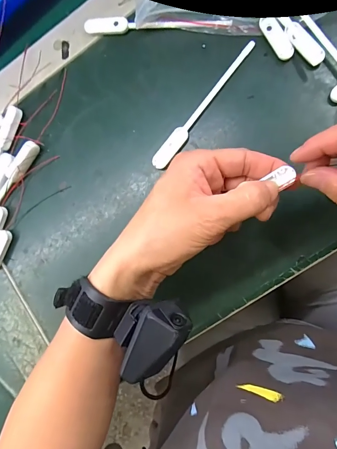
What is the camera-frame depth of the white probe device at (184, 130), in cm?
29.6
